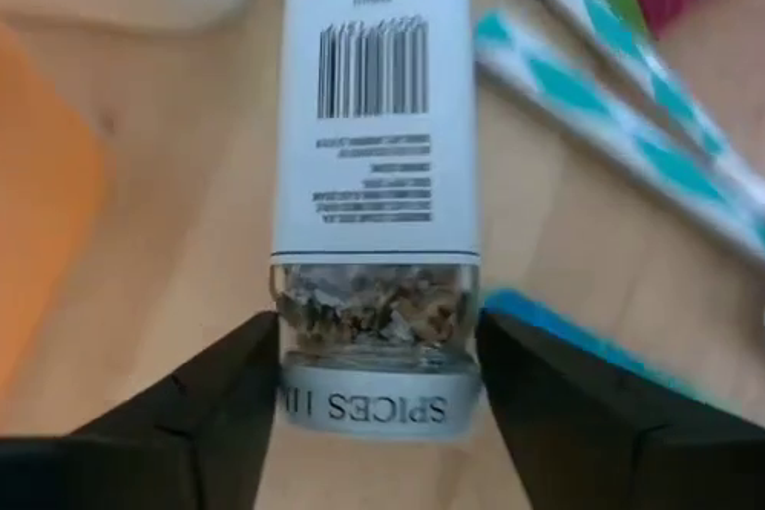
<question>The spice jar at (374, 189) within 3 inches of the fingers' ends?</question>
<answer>yes</answer>
